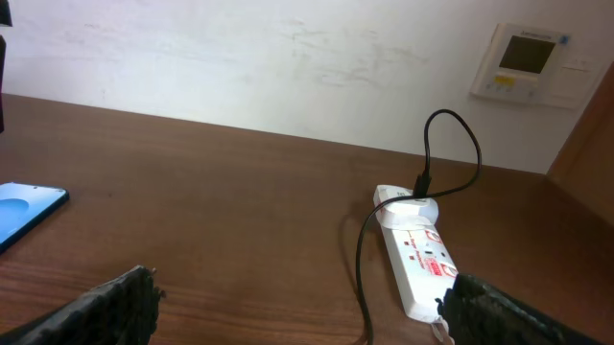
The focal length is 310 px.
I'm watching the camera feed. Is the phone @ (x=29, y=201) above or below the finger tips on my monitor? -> above
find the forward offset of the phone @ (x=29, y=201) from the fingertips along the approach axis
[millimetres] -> 215 mm
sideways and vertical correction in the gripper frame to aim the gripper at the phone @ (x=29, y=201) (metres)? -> 0.298 m left; 0.097 m down
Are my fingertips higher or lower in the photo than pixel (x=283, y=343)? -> higher
